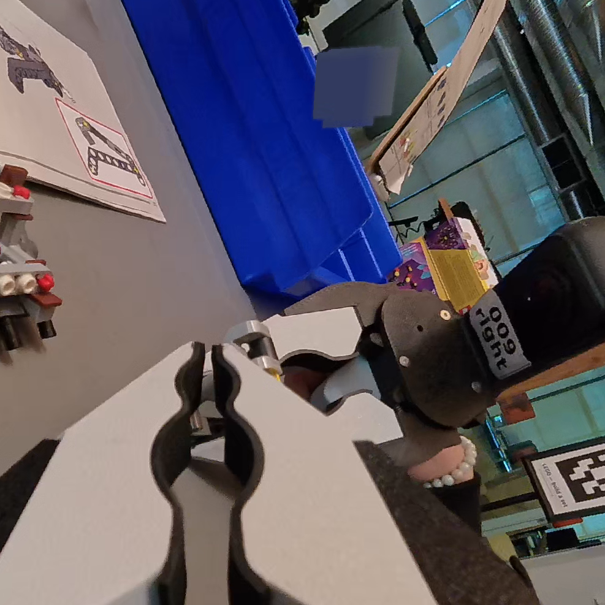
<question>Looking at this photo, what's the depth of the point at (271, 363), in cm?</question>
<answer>15.7 centimetres</answer>
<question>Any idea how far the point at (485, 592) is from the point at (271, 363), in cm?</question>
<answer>9.8 centimetres</answer>
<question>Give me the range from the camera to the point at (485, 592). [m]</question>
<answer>0.068 metres</answer>
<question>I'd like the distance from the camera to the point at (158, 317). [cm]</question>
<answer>23.5 centimetres</answer>
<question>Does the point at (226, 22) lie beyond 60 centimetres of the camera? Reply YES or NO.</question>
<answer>NO</answer>
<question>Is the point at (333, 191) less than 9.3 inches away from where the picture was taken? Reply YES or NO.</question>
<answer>NO</answer>
